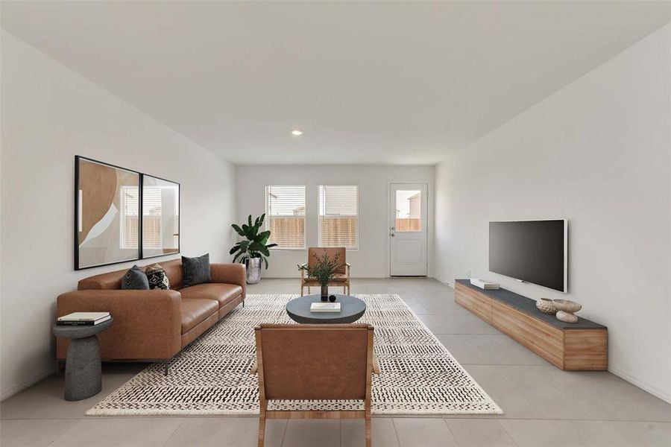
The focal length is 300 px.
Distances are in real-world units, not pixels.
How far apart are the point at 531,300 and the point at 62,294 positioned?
4.71 meters

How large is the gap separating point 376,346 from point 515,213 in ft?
8.29

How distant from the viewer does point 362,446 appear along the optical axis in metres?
1.75

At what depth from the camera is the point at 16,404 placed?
2.15 m

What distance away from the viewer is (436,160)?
6523mm

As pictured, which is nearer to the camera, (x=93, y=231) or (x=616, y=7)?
(x=616, y=7)

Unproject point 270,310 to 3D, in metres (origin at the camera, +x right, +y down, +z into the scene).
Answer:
(-0.96, 1.28, 4.40)

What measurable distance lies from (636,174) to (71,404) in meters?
4.64

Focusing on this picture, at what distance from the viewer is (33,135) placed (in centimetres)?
242

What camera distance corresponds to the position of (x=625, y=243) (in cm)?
247

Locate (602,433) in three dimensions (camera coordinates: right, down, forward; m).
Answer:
(1.65, 1.31, 1.85)

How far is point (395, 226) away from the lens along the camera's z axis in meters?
7.06

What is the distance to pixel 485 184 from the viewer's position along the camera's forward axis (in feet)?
15.4

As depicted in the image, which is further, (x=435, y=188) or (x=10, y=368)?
(x=435, y=188)

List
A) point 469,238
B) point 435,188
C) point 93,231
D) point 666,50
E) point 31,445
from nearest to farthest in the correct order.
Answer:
point 31,445, point 666,50, point 93,231, point 469,238, point 435,188

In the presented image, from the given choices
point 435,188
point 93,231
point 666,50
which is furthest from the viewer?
point 435,188

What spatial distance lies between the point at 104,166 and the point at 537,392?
4.47m

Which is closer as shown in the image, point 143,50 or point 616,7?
point 616,7

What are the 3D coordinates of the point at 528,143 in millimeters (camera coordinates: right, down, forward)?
(2367, -984, 3672)

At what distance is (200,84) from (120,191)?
1523 mm

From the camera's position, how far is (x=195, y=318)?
293 cm

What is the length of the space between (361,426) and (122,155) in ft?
11.9

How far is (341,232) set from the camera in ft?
23.3
